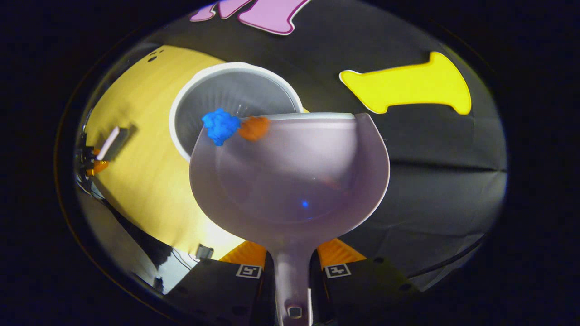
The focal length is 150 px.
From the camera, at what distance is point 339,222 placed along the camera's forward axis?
0.126 meters

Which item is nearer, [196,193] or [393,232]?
[196,193]

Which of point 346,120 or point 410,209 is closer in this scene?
point 346,120

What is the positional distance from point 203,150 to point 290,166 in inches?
4.35

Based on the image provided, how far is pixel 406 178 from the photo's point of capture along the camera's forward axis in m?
0.418

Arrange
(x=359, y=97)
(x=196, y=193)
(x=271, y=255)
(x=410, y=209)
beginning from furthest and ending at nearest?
(x=410, y=209)
(x=359, y=97)
(x=196, y=193)
(x=271, y=255)

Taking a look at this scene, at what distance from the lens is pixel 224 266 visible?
6.2cm

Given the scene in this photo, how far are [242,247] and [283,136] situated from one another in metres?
0.142

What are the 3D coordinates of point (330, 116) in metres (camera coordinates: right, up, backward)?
(0.050, 0.073, -0.169)

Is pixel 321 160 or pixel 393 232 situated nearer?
pixel 321 160

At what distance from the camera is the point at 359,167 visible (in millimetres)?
161

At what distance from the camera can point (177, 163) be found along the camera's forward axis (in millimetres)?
297

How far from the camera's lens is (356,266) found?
0.060 metres

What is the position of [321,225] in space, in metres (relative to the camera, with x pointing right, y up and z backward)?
(0.031, -0.067, -0.133)

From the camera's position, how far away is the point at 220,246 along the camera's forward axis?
361 mm

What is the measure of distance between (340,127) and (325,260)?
0.163 metres

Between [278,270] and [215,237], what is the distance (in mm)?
401

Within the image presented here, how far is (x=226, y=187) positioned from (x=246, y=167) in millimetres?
38

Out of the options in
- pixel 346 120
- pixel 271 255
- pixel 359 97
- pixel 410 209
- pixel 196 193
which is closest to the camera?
pixel 271 255

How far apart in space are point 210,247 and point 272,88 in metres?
0.531

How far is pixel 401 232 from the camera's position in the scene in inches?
15.10

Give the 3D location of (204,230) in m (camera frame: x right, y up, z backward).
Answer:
(-0.262, -0.221, -0.343)

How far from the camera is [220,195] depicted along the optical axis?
0.152 metres
